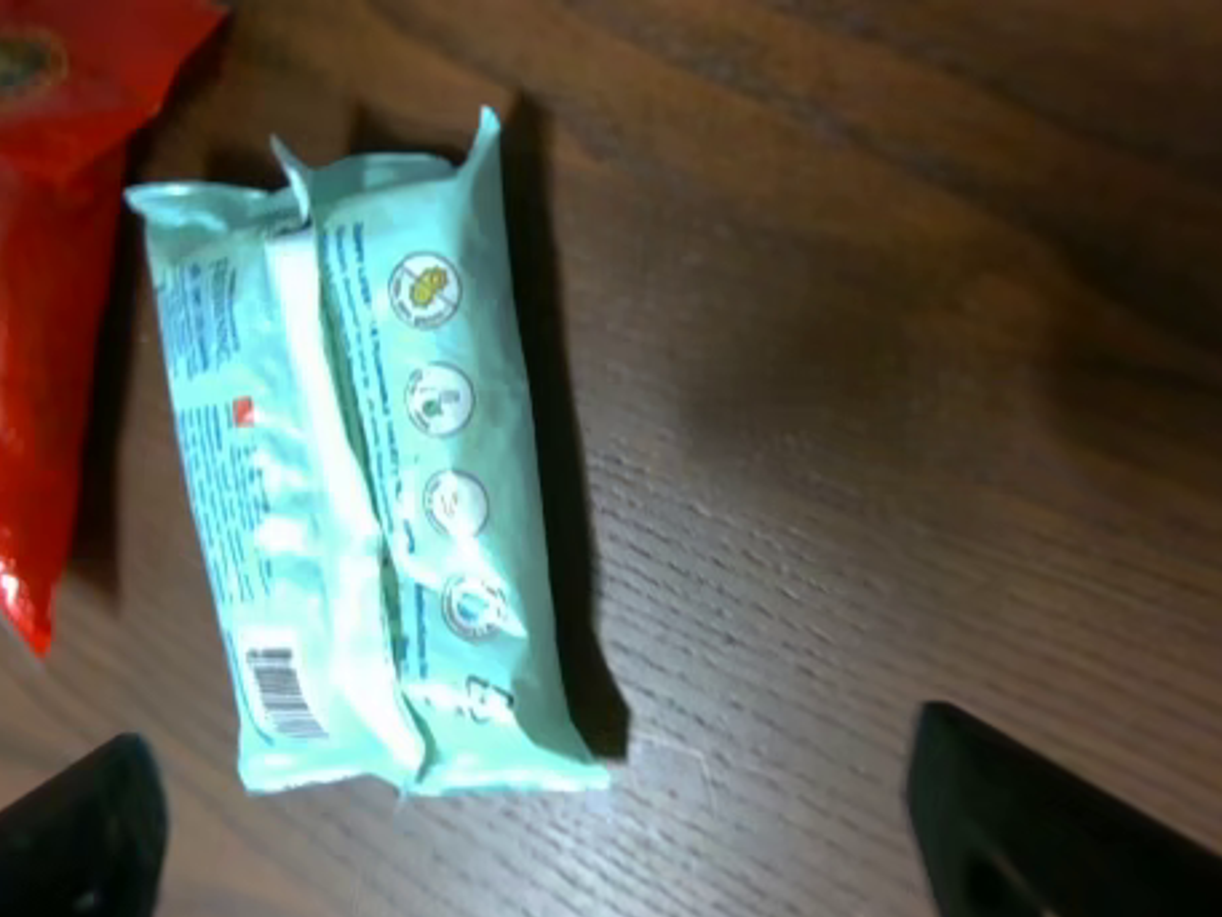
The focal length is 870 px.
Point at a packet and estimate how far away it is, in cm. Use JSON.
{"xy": [351, 410], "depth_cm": 15.8}
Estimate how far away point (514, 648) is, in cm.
15.5
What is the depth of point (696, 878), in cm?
17.0
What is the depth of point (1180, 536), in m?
0.13
